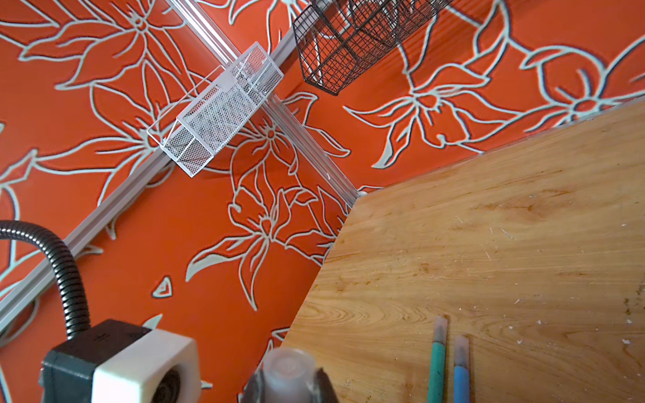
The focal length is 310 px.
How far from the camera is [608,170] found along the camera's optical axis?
416 millimetres

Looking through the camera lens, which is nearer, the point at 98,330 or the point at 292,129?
the point at 98,330

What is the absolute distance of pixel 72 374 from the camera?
0.093 meters

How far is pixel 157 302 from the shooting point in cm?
54.4

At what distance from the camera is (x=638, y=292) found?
30.8 centimetres

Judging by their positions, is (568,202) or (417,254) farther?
(417,254)

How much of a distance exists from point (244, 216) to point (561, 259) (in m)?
0.552

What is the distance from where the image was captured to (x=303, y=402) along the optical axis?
7.5 cm

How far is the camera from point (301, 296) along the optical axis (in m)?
0.744

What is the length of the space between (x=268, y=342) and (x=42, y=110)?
23.85 inches

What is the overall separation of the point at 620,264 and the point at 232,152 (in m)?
0.651

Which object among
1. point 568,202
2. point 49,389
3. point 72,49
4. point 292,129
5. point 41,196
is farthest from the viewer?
point 292,129

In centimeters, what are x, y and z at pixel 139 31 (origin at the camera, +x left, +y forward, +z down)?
(39.7, 63.4, -34.3)

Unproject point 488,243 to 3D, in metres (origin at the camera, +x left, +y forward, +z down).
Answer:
(-0.230, 0.459, 0.056)

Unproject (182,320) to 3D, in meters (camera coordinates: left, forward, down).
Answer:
(0.274, 0.566, 0.219)

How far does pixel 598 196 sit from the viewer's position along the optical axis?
400 mm

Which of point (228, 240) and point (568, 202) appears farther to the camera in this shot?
point (228, 240)

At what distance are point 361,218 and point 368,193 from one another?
0.424 ft

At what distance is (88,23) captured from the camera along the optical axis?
0.574 metres

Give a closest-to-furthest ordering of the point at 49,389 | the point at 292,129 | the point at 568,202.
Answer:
the point at 49,389, the point at 568,202, the point at 292,129

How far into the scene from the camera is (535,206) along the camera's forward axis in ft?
1.474

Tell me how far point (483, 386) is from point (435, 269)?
178 millimetres

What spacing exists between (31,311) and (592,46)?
902 mm
